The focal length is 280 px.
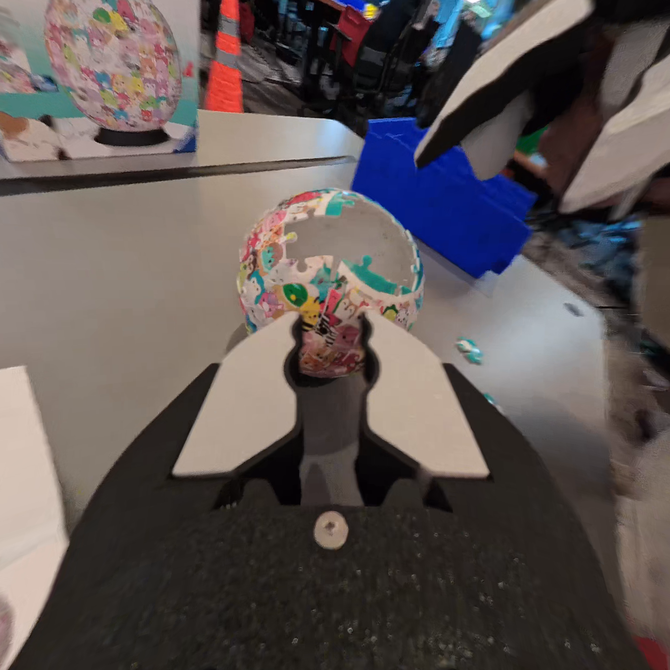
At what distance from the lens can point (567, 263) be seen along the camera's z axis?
3.16m

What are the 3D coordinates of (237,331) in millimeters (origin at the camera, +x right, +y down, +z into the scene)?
(-82, -3, 237)

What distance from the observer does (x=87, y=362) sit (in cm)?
18.1

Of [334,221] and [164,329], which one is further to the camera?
[164,329]

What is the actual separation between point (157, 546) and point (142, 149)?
428mm

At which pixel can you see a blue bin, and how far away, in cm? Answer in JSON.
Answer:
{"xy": [435, 203], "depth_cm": 41.9}

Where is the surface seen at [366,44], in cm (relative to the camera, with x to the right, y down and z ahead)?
(24.7, -227.4, 219.8)

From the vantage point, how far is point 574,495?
26.9 centimetres

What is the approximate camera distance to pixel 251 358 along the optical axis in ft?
0.31

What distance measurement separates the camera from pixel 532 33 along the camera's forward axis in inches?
4.96

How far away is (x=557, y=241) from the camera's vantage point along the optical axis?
11.667 ft

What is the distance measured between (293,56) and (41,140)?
4.89 metres

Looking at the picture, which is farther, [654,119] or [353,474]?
[353,474]

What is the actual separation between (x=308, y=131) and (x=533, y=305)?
1.850 ft

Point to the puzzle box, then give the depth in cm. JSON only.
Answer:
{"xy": [98, 72], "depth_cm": 26.1}

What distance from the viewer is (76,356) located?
0.18 m

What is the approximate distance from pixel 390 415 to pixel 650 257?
5.383ft

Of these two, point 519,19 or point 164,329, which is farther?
point 164,329

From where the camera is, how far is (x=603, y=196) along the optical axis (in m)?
0.09

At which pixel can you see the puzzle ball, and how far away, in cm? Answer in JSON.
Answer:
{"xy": [275, 275], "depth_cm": 14.5}
